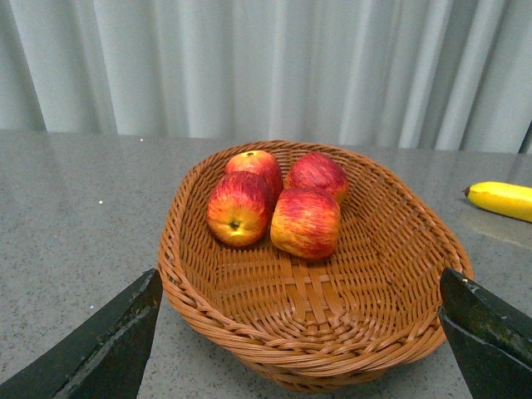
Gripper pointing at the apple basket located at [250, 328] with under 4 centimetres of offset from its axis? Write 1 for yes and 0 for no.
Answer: 0
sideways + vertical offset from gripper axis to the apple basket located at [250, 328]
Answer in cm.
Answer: left 1.7 centimetres, down 8.2 centimetres
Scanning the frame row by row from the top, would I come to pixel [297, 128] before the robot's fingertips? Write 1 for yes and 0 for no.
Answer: 1
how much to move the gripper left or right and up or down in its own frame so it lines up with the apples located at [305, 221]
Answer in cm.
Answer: right 2.6 centimetres, down 9.0 centimetres
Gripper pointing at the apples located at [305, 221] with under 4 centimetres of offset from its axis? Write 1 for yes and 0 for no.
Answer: 0
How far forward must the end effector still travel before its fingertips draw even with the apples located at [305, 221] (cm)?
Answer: 16.8 centimetres
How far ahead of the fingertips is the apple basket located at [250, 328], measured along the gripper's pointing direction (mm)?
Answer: 47 millimetres
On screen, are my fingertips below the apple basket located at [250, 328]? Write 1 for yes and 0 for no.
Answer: 0
